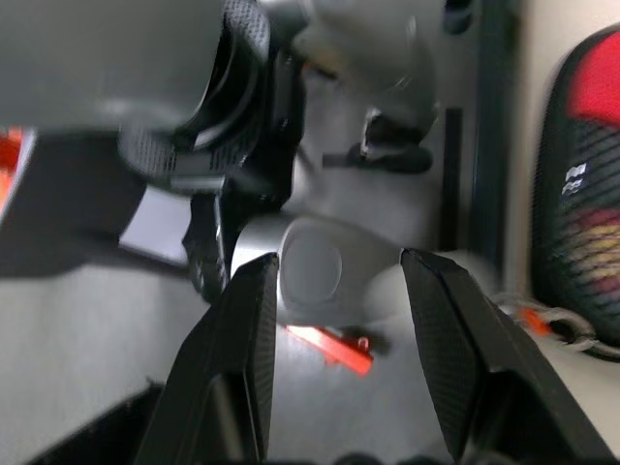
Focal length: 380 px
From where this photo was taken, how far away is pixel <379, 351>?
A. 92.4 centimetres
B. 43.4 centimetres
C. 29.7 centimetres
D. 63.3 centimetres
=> A.
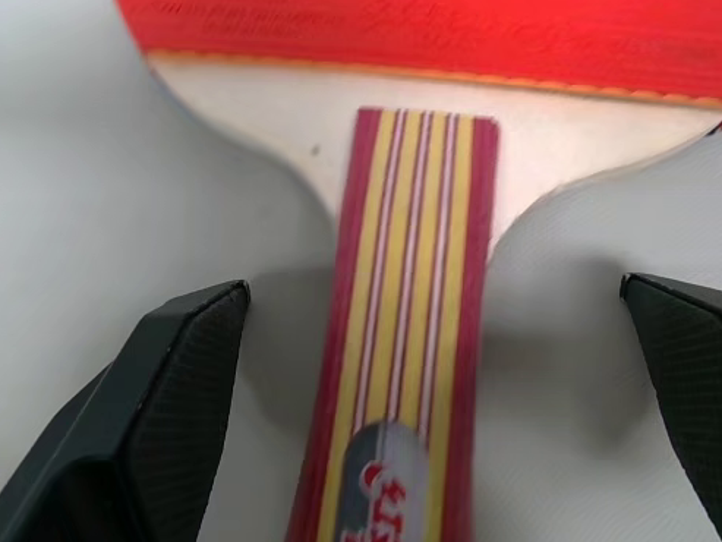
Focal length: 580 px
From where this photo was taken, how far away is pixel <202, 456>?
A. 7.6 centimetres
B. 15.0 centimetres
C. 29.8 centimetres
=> A.
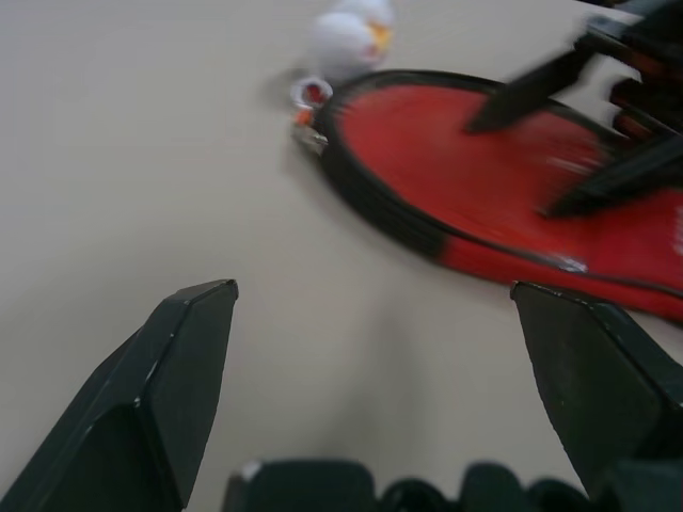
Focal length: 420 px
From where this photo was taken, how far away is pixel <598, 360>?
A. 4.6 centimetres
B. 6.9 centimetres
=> B.
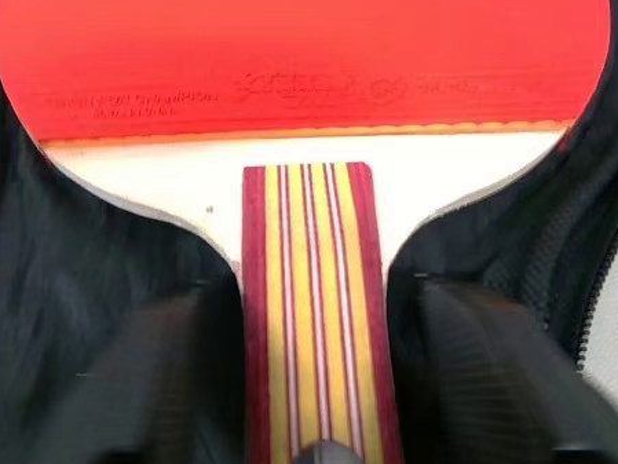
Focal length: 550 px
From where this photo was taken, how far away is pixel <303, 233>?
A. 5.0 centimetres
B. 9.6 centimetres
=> B.
